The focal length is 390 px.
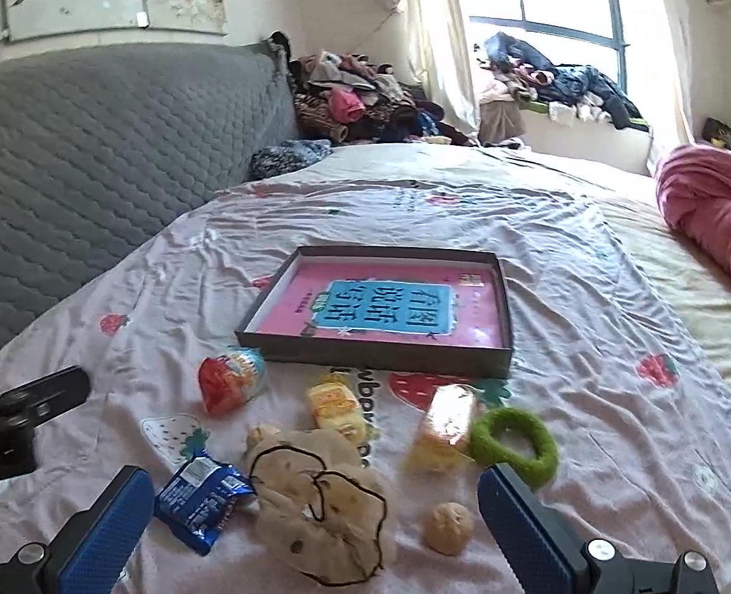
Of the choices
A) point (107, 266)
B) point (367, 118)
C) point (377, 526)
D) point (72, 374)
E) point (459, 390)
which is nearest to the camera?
point (72, 374)

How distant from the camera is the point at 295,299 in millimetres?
528

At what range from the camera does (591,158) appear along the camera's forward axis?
242.3cm

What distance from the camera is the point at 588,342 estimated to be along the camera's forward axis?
403mm

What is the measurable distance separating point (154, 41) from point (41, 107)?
790mm

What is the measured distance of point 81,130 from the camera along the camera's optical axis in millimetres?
666

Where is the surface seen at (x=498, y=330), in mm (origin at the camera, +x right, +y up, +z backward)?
(154, -35, -435)

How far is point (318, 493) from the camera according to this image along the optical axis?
22.4 centimetres

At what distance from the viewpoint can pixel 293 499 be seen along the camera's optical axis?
8.40 inches

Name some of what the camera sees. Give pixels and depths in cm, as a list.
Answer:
- cream scrunchie (322, 512): 22.4 cm
- walnut (447, 529): 21.1 cm

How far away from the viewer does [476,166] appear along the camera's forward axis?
1.243 metres

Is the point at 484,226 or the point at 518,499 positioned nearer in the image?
the point at 518,499

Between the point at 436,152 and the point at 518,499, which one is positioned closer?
the point at 518,499

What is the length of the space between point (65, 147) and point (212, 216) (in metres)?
0.401

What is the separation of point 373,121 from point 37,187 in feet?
5.211

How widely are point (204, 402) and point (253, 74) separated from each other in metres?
1.552

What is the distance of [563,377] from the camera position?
0.363 metres

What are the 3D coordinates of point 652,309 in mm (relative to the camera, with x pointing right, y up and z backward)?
(425, 1, -463)
